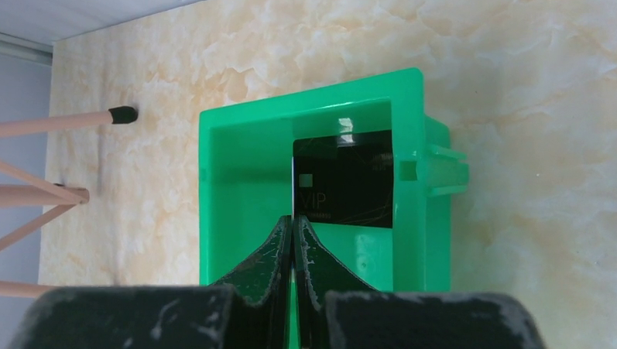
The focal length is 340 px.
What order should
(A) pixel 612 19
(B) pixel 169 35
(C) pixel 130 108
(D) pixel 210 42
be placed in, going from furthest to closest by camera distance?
(C) pixel 130 108, (B) pixel 169 35, (D) pixel 210 42, (A) pixel 612 19

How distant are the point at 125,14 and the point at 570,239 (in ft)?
1.495

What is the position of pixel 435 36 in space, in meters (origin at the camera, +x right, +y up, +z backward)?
(0.070, 0.076, -0.186)

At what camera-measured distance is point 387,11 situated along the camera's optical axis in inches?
7.97

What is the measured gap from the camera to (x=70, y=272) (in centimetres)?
48.7

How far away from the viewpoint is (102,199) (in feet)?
1.400

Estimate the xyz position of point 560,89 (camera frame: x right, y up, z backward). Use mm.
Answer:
(115, 39, -153)

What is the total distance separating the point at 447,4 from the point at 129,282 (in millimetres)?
410

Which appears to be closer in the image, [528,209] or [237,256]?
[528,209]

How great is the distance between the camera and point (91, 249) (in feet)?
1.452

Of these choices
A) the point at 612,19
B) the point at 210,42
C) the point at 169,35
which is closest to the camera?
the point at 612,19

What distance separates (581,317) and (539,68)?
0.374 feet

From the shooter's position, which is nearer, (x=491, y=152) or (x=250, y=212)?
(x=491, y=152)

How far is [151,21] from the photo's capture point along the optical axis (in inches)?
14.26

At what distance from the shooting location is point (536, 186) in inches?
6.22

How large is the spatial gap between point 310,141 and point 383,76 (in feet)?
0.249

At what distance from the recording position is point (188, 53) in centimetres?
32.1

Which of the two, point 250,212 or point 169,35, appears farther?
point 169,35

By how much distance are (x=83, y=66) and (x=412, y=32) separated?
0.478 meters

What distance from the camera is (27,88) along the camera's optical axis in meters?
0.565

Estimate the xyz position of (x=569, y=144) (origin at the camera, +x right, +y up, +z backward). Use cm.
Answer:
(11.7, 1.4, -15.1)

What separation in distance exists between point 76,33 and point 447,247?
0.567 metres

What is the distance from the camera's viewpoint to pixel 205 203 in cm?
17.7
